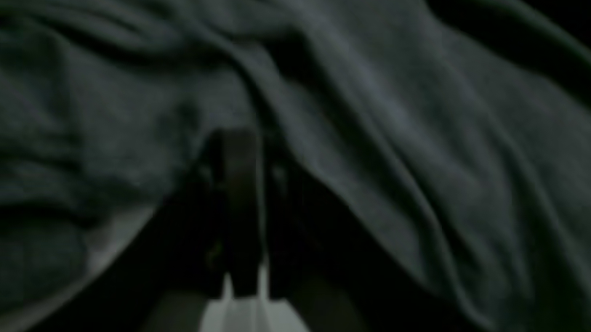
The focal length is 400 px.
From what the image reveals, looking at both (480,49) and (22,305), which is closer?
(22,305)

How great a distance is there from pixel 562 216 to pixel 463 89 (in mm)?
64

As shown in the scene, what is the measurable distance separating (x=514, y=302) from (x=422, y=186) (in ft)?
0.185

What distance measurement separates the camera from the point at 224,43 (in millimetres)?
170

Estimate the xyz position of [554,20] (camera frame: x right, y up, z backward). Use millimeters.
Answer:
(113, 64, -191)

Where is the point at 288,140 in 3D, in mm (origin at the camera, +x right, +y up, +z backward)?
(-4, 10, -163)

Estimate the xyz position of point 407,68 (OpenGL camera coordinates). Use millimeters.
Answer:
(47, 42, -180)

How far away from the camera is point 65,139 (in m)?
0.153

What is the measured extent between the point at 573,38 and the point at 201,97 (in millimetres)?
161

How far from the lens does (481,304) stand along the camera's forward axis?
155 mm

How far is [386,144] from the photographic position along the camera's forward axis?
0.538ft

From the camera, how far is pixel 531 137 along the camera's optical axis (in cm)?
17.7

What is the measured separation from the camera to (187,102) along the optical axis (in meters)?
0.164

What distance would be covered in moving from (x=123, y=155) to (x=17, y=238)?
2.08 inches

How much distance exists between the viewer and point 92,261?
0.479 feet

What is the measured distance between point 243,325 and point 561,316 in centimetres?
12.2

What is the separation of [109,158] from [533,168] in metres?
0.170

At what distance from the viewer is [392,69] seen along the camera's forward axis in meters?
0.181

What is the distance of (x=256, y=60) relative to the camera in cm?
17.2
